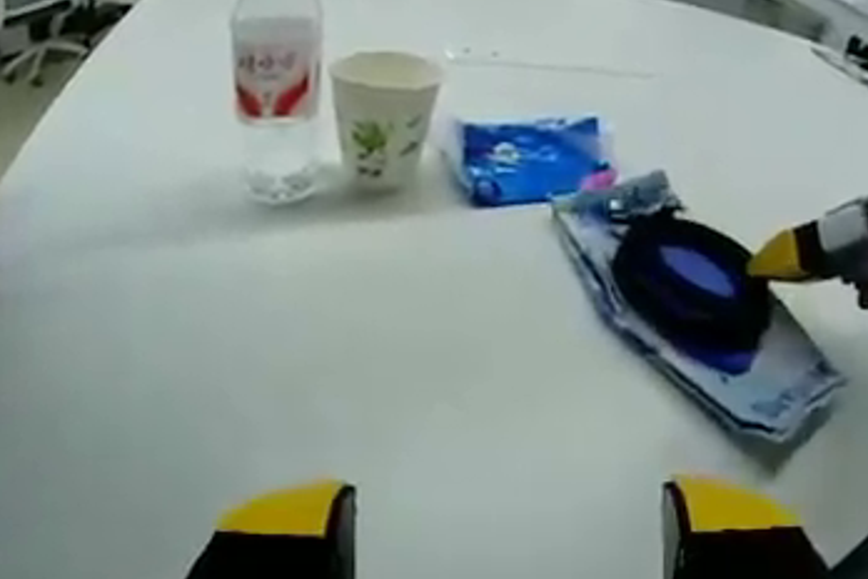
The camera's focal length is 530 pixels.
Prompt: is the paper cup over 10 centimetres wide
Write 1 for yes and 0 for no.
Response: 0

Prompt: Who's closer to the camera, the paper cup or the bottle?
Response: bottle

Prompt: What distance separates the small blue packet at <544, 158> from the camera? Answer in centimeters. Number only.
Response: 40.9

